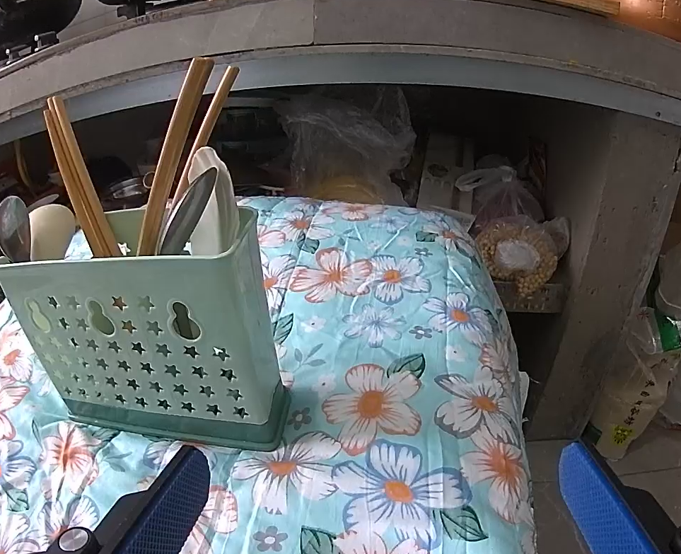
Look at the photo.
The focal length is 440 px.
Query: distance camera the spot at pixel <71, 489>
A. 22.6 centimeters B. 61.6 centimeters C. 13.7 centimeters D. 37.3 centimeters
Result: A
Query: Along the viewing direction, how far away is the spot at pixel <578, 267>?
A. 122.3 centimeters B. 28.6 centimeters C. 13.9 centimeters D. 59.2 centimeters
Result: D
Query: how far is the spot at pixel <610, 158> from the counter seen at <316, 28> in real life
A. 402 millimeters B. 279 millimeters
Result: A
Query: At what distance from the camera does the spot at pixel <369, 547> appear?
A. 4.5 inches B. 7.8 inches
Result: B
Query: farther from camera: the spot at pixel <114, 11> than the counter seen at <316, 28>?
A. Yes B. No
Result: A
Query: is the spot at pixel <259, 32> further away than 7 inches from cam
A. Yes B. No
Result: A
